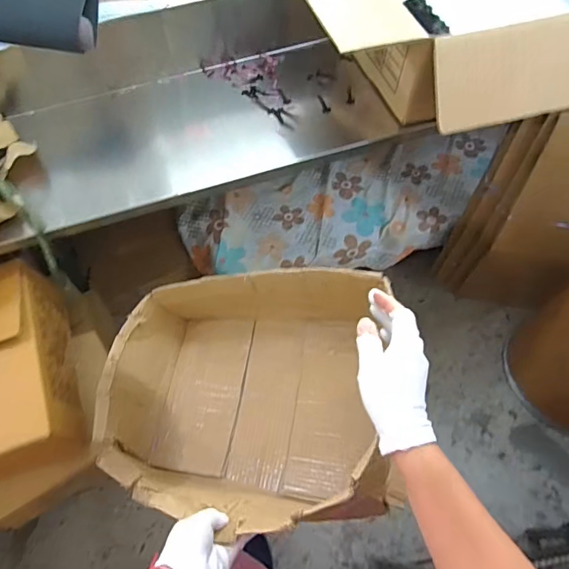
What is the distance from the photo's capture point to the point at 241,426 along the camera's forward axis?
706mm

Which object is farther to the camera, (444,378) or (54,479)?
(444,378)

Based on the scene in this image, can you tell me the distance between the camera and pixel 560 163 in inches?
47.18

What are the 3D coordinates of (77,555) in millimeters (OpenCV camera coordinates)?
(-534, 689, 1111)

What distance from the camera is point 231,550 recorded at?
0.52 meters

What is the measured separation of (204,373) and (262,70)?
612 mm

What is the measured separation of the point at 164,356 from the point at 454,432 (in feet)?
3.04

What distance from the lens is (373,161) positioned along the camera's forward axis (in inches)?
59.50

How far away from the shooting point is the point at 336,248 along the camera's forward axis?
1356 millimetres

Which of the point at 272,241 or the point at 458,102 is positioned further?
the point at 272,241

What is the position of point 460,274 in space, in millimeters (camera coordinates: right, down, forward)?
(536, -37, 1473)

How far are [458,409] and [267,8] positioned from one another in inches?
46.72

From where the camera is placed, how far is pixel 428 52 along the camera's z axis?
28.10 inches

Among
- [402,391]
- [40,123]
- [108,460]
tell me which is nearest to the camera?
[402,391]

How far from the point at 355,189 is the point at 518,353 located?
2.273 ft

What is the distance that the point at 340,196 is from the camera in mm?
1441

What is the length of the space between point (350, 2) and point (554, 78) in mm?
359

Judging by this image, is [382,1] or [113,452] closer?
[113,452]

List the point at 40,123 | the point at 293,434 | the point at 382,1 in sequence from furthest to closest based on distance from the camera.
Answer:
1. the point at 40,123
2. the point at 382,1
3. the point at 293,434

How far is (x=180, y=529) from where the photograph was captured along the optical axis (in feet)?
1.65

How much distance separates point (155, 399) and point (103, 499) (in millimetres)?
604

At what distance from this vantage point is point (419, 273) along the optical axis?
1540 millimetres

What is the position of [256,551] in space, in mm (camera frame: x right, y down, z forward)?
(-71, 596, 1029)
